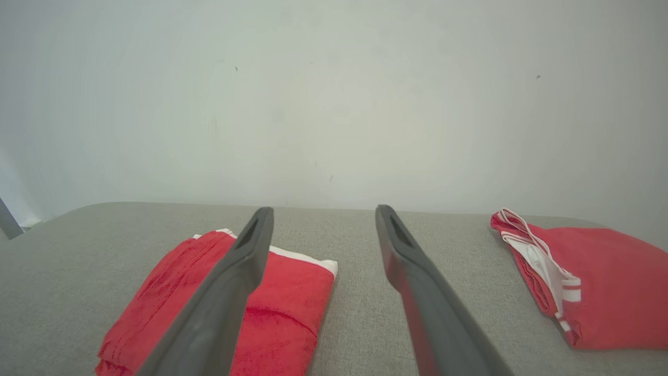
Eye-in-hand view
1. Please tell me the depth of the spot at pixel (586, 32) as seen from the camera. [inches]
About 16.2in from the camera.
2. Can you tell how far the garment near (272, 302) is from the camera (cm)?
Looks like 22.0cm.
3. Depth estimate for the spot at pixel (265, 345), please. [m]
Close to 0.196m.
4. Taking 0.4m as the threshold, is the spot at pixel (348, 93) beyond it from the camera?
yes
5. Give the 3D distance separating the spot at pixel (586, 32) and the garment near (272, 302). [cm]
Somewhere around 64.5cm.
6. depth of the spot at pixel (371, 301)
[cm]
26.5cm or so.
